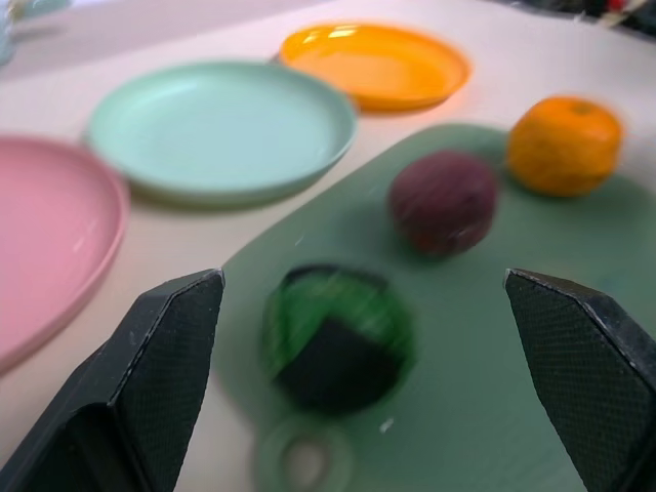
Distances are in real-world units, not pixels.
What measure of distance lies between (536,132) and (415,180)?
0.362 ft

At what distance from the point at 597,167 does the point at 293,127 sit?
0.217 meters

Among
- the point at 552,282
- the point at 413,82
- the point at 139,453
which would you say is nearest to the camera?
the point at 139,453

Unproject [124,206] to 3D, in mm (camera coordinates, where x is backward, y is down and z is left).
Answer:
(-233, -24, 118)

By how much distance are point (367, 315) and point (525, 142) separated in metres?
0.196

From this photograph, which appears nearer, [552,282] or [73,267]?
[552,282]

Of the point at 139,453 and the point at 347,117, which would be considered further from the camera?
the point at 347,117

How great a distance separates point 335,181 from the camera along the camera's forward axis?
11.21 inches

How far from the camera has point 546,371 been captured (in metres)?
0.084

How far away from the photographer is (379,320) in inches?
5.57

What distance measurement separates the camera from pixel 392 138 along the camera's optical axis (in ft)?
1.091

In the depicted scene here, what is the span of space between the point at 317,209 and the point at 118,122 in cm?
17.3

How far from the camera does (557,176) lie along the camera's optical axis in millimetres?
259

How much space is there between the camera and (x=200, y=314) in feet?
0.281

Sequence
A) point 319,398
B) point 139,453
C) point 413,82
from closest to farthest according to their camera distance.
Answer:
point 139,453
point 319,398
point 413,82

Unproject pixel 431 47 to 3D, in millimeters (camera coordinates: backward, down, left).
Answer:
(-463, -232, -119)

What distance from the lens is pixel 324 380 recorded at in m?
0.139

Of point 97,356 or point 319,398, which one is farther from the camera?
point 319,398

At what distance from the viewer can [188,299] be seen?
3.16 inches

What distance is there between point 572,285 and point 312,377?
0.088 m

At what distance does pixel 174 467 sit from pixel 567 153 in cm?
27.0

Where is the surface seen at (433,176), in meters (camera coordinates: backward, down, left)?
(-0.207, -0.036, -0.054)

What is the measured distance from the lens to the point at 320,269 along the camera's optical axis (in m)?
0.153
